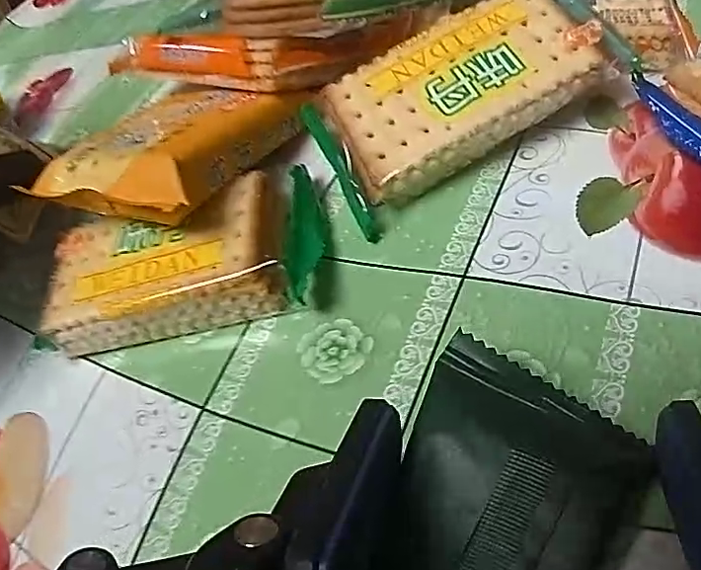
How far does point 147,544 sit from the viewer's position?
0.495 feet

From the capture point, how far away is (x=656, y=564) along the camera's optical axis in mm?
107

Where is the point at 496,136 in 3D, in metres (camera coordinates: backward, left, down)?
(-0.181, -0.044, -0.046)

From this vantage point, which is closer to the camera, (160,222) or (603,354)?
(603,354)

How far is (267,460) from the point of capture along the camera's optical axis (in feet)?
0.506

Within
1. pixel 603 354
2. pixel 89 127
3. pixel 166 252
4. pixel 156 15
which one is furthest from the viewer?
pixel 156 15

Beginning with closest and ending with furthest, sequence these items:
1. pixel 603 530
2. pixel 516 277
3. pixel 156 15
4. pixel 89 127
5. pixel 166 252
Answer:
pixel 603 530 → pixel 516 277 → pixel 166 252 → pixel 89 127 → pixel 156 15

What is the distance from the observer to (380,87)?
0.627ft

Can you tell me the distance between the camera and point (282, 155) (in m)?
0.228

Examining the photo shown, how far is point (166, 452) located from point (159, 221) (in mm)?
67

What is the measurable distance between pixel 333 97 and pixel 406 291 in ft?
0.237

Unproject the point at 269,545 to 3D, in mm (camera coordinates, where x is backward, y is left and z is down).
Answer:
(-78, 13, 35)

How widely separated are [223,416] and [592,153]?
140 mm

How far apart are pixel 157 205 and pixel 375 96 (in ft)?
0.254

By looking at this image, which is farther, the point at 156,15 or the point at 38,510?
the point at 156,15

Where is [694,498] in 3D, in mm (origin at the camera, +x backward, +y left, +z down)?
(-81, -52, 35)

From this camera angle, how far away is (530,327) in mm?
152

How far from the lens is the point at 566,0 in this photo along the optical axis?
18.0cm

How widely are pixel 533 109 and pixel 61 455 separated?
0.616 ft

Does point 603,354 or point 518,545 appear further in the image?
point 603,354

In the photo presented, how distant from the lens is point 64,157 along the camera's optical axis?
200 millimetres

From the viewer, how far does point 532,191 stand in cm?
17.9

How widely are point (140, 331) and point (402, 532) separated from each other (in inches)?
4.38
